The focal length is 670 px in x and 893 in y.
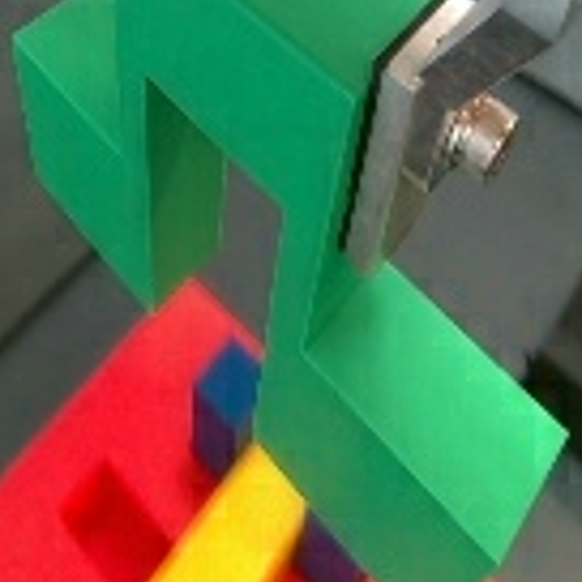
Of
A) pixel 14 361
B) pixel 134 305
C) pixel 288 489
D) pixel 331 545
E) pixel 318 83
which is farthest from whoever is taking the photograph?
pixel 134 305

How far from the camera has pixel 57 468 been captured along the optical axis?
1.160 feet

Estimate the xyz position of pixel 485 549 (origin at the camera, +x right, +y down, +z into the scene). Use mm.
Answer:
(39, 39, 143)

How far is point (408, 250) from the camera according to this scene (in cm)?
51.7

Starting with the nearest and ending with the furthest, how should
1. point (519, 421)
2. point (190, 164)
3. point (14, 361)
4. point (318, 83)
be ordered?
point (318, 83), point (519, 421), point (190, 164), point (14, 361)

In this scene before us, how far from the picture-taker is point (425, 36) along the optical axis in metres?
0.114

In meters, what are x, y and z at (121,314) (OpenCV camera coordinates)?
(-0.120, 0.012, 0.466)

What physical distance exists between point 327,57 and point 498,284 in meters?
0.421

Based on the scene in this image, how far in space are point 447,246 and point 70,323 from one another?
283 millimetres

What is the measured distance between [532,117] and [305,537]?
0.396 meters

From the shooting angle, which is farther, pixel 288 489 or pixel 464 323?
pixel 464 323

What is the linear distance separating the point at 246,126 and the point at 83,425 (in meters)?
0.268

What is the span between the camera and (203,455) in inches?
13.98

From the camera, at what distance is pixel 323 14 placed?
12.2cm

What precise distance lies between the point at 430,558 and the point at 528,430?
31mm

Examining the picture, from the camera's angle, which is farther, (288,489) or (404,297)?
(288,489)

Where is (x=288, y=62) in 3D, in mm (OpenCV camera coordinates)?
(-1, -30, 118)

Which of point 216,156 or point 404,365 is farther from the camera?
point 216,156

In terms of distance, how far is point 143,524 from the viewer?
36.2 cm

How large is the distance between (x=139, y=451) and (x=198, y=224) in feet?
0.618

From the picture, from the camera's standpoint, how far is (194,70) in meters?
0.138

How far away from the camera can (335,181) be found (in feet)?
0.403

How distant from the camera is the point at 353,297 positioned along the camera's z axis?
166 mm
